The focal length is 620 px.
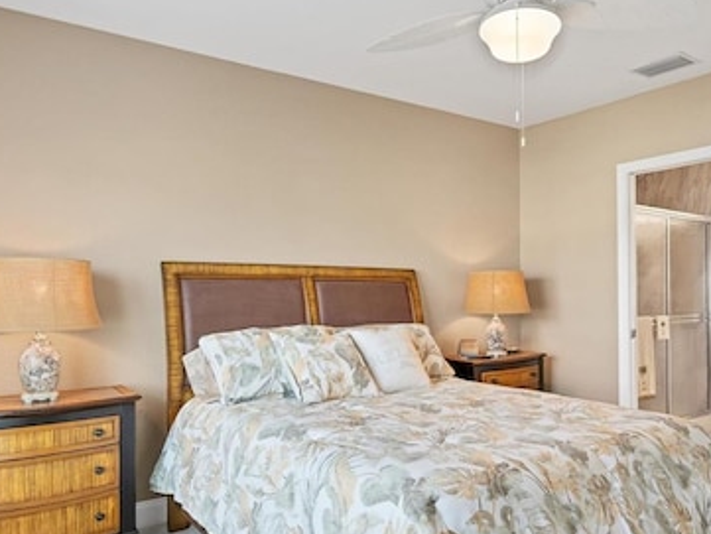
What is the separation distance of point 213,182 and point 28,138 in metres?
0.93

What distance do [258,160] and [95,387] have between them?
161 cm

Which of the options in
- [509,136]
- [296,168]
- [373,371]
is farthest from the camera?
[509,136]

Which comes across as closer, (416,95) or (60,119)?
(60,119)

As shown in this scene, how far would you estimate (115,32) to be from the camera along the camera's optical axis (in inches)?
144

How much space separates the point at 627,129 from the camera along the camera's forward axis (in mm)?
4348

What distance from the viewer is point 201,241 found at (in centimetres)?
386

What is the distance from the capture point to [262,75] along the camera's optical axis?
4099mm

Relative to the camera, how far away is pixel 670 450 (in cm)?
214

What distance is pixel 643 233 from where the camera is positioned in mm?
5093

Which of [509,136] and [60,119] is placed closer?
[60,119]

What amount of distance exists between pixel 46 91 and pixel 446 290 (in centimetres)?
282

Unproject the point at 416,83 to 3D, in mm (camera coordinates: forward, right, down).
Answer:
(4260, 428, -1234)

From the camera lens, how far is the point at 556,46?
3.52m

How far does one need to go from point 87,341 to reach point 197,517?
3.81 feet

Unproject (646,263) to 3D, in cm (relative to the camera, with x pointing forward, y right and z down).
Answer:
(516, 255, -4)

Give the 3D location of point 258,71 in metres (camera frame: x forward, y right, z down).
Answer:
(4.09, -0.58, -1.21)

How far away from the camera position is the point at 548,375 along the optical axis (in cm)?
495

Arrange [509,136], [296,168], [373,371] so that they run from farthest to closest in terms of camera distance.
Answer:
1. [509,136]
2. [296,168]
3. [373,371]

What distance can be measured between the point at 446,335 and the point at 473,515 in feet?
10.3

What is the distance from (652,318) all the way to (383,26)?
3445 millimetres

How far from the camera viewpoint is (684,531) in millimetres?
1979
